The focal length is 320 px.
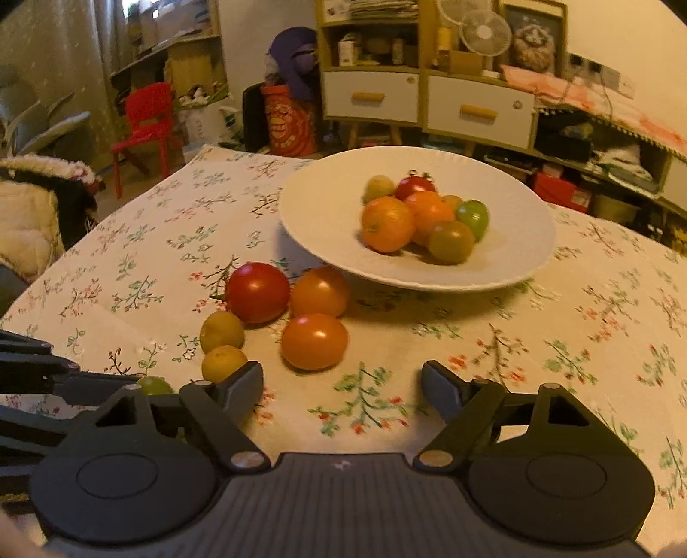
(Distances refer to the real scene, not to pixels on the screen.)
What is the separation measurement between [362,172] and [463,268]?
14.3 cm

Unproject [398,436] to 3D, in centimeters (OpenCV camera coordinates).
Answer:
(2.6, 6.6, 13.4)

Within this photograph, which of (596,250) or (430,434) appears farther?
(596,250)

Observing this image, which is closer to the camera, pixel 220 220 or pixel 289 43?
pixel 220 220

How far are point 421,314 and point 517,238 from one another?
0.319 feet

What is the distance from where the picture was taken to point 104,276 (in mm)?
244

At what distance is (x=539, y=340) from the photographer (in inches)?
6.51

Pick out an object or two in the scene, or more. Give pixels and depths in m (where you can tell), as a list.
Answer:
- padded seat [30,215]
- red chair [146,116]: 1.220 m

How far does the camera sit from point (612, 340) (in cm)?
15.5

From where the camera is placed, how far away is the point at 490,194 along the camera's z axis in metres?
0.252

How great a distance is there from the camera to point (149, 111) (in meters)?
1.207

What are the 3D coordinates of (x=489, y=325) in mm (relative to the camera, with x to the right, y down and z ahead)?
(89, 20, 177)

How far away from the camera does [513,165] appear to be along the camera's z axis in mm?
903

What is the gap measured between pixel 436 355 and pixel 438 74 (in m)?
1.012

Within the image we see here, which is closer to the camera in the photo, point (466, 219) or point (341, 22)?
point (466, 219)

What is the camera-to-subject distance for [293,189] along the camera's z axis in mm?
235

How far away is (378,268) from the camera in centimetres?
17.9

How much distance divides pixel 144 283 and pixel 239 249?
89 mm
